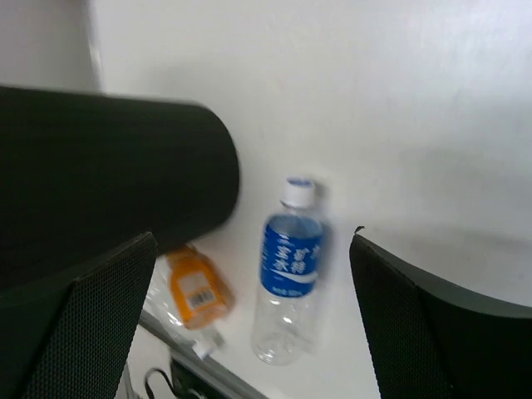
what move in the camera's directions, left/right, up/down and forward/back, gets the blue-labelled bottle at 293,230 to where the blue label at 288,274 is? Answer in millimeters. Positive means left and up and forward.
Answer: 4, -45, 6
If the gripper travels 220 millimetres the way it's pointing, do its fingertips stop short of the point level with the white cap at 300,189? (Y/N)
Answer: N.
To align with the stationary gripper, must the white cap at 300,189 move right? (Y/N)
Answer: N.
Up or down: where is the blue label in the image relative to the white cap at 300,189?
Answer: down
